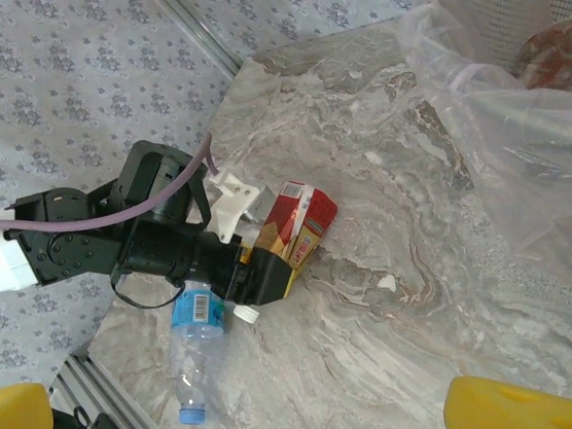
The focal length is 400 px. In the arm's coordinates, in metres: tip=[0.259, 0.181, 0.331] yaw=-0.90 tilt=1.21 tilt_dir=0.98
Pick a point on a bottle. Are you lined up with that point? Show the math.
Bottle: pixel (198, 342)
Going straight down, the gripper lands: below the image
Error right in the image ≈ -0.290 m
Error up in the image ≈ 0.192 m
Image right, in the arm's axes = (cos(yaw), sin(yaw)) = (cos(-0.90), sin(-0.90)) = (0.622, -0.783)
Image up, in the arm's axes = (-sin(yaw), cos(yaw)) = (0.783, 0.622)
Move = error right × image right + error up × image up = -0.290 × (0.622, -0.783) + 0.192 × (0.783, 0.622) = (-0.030, 0.346) m
New position = tip + move = (0.259, 0.181) + (-0.030, 0.346) = (0.229, 0.527) m
Distance to move = √((-0.030)² + 0.346²) = 0.347 m
Lined up (within 0.02 m)? 0.347 ≥ 0.02, so no
